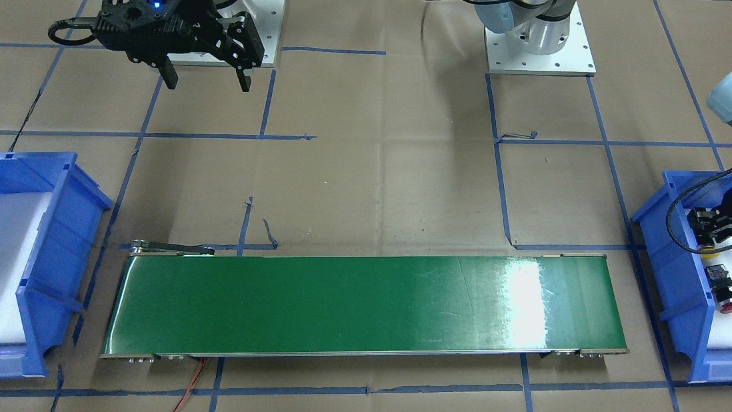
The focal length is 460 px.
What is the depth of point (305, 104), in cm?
100.9
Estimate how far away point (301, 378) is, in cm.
73.9
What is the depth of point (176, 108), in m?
0.99
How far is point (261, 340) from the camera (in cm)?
69.8
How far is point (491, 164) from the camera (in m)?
0.95
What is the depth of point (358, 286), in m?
0.75
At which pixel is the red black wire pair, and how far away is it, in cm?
(202, 362), 73.6 cm
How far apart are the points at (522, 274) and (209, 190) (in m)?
0.60
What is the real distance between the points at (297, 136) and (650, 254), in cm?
72.5
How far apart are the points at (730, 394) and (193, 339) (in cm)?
85.4
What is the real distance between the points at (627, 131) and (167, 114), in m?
0.99
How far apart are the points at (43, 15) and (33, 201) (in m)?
0.54
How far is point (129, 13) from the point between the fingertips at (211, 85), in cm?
17.8
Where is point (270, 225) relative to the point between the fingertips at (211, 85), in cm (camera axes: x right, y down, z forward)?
-1.2, 20.6, 27.6
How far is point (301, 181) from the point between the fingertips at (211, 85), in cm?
34.6
